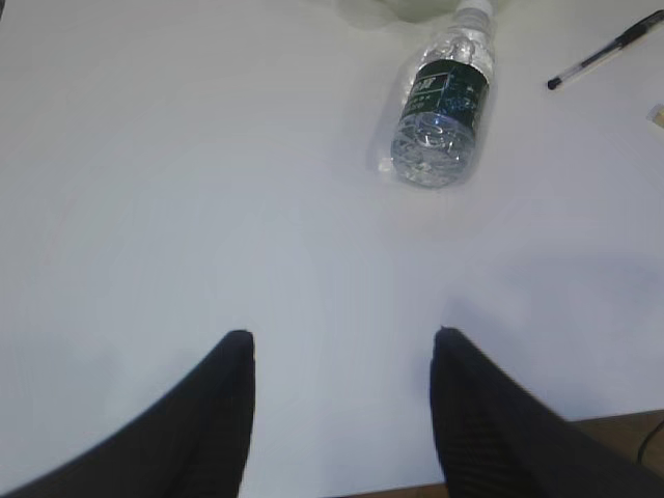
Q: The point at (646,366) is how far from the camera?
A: 34.4 cm
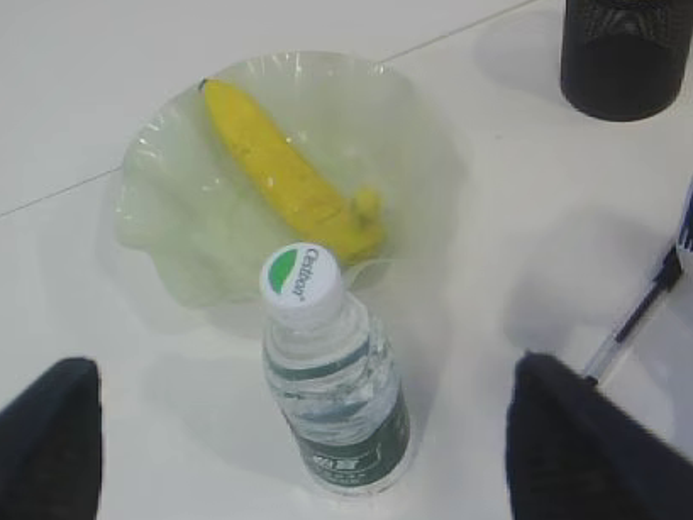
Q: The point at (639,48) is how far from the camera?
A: 52.6 cm
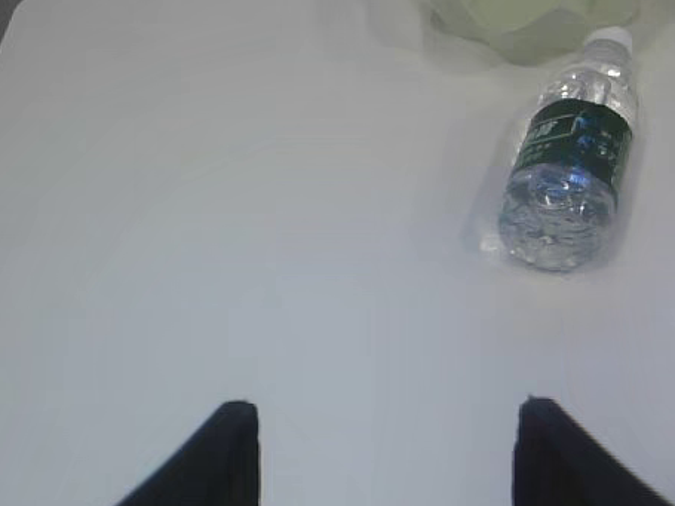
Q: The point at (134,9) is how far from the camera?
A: 65.0 cm
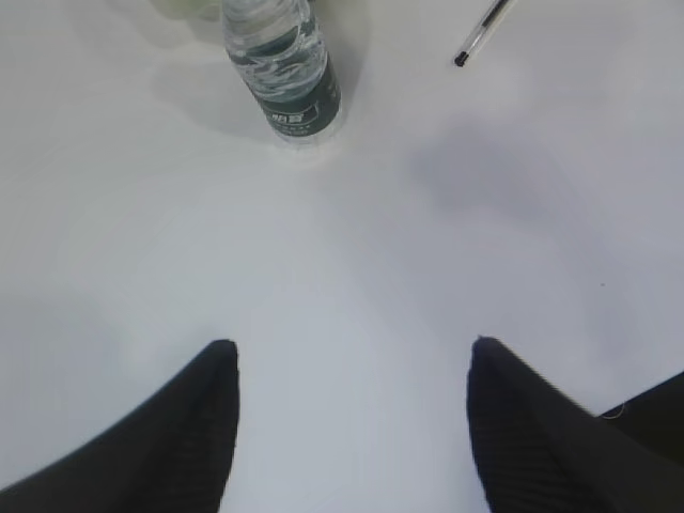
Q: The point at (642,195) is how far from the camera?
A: 37.5 cm
